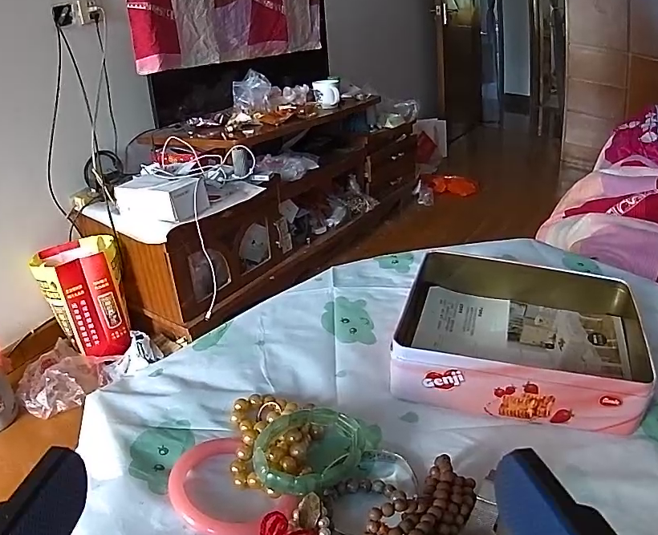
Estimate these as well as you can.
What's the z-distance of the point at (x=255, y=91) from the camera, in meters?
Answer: Around 1.547 meters.
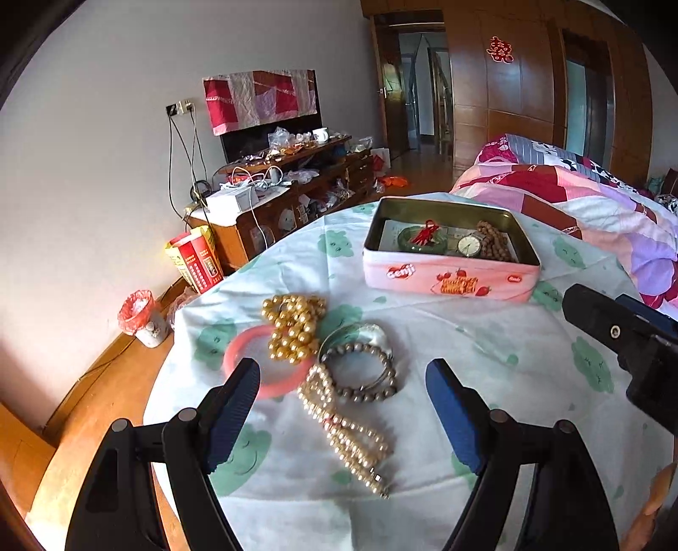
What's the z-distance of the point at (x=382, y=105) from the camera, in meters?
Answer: Around 2.528 meters.
